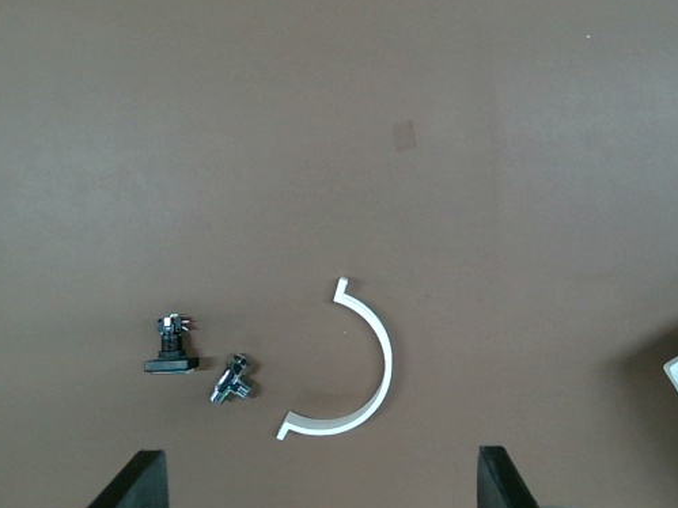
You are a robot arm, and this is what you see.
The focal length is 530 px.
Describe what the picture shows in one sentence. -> A plain brownish-grey surface holds a white C-shaped piece and two small dark fittings with shiny parts, with two dark gripper fingers at the bottom edge and part of a white object at the right edge.
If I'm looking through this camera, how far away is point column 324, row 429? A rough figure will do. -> Roughly 58 centimetres.
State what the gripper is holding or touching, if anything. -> Nothing; the gripper is empty.
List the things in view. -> White curved piece, two small dark fittings, part of a white object, two gripper fingers, brownish-grey surface.
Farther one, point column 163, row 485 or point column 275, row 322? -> Point column 275, row 322.
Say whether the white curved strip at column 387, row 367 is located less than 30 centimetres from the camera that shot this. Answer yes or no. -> No.
